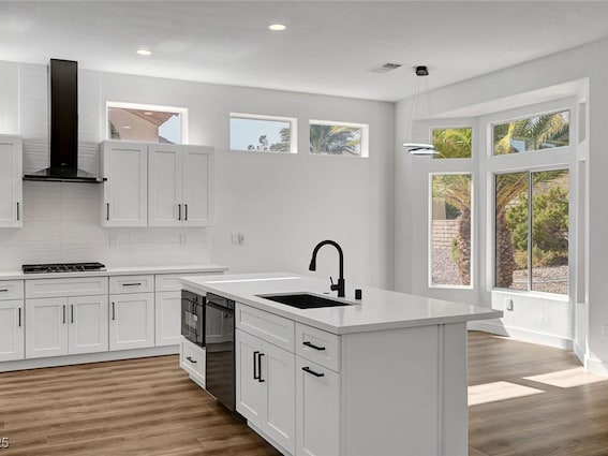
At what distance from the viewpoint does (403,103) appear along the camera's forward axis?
8.02 metres

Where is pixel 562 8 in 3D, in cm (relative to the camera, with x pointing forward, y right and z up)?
(459, 189, 161)

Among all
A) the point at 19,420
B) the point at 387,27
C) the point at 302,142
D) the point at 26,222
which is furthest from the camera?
the point at 302,142

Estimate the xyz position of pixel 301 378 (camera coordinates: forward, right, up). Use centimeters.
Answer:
(321, -1, -78)

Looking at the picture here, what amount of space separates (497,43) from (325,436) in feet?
13.0

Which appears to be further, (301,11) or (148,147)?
(148,147)

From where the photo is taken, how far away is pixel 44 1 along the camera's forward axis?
4382 mm

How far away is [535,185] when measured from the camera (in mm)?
7050

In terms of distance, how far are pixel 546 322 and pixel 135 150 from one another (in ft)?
15.6

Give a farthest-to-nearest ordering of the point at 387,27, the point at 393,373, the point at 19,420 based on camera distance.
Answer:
the point at 387,27 → the point at 19,420 → the point at 393,373

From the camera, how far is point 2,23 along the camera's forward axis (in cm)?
482

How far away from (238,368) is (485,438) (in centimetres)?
159

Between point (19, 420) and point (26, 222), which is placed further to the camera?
point (26, 222)

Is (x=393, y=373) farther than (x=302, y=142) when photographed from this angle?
No

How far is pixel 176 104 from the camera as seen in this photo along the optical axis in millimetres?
6790

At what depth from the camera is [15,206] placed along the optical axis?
573 cm

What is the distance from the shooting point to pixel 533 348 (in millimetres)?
6593

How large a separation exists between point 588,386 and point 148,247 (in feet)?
14.5

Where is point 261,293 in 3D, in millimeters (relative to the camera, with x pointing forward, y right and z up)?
(4023, -278, -424)

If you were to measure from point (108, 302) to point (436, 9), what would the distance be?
3887 millimetres

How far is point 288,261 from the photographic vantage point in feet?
24.6

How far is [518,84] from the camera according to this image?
20.7 ft

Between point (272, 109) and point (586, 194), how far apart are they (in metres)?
3.53
